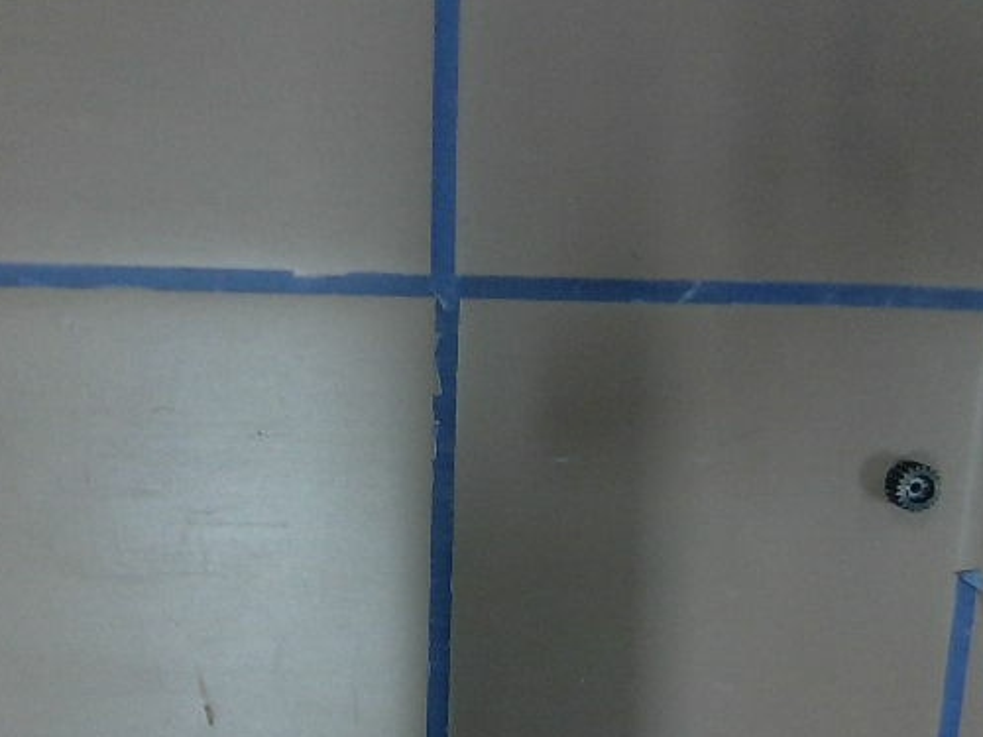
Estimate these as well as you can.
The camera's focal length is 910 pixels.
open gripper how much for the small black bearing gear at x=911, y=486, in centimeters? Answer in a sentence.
From the image, the width of the small black bearing gear at x=911, y=486 is estimated at 2.4 centimeters.

